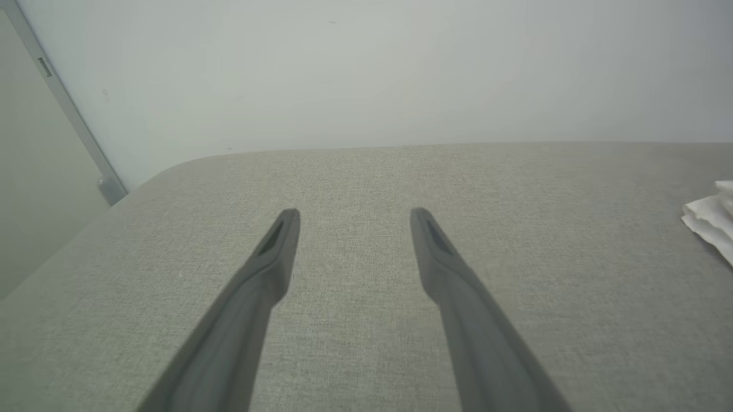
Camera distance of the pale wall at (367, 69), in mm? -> 513 millimeters
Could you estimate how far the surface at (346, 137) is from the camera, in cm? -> 58.9 centimeters
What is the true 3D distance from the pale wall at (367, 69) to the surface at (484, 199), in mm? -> 355 millimeters
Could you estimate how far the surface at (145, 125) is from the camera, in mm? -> 622 millimeters
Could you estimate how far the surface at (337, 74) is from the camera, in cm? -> 52.3 centimeters
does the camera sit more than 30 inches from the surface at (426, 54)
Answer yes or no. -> no
